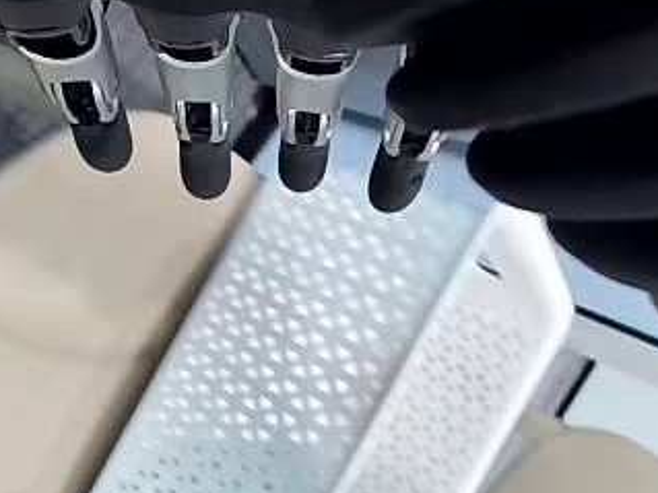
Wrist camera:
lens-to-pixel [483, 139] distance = 7.9cm.
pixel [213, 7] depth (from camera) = 8.3cm.
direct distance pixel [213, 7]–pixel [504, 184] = 4.4cm.
